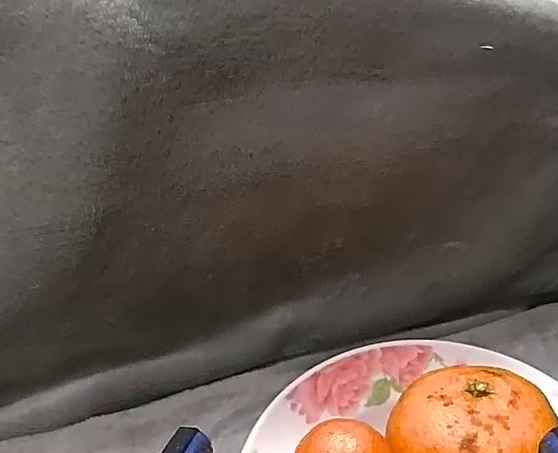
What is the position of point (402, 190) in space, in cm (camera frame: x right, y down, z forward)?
(5.5, -1.7, 22.3)

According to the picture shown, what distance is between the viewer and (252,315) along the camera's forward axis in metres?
0.24

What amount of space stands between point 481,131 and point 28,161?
187 mm

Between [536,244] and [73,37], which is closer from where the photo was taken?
[73,37]

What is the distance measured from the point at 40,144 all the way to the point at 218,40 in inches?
2.61

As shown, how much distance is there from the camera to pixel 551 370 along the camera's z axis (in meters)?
0.26

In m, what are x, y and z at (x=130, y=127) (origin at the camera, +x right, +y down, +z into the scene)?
(-0.049, -0.033, 0.160)

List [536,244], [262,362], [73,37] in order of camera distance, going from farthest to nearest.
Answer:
[536,244] → [262,362] → [73,37]

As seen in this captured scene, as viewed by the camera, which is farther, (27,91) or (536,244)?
(536,244)

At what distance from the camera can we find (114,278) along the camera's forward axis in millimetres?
191

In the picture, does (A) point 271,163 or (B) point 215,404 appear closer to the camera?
(A) point 271,163

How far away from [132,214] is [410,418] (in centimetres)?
12.6

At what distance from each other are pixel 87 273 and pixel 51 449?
0.285 feet

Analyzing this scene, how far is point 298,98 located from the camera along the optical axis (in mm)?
181

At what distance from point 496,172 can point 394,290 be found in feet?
0.27

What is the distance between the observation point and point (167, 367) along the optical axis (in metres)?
0.23

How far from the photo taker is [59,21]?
0.14 meters

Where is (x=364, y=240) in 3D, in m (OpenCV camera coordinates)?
(0.040, 0.006, 0.235)

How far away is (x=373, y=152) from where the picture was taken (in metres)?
0.20

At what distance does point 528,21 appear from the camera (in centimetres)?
19.3

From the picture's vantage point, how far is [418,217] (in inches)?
9.33

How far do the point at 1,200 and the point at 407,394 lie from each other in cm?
16.8

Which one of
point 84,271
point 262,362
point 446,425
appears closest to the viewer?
point 446,425
